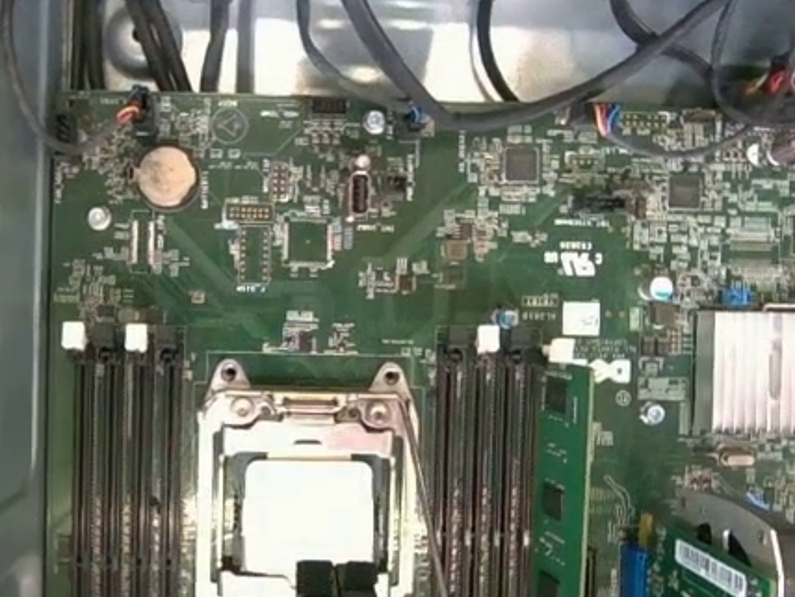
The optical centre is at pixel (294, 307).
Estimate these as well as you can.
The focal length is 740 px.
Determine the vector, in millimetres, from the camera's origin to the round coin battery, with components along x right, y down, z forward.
[-44, -44, 248]
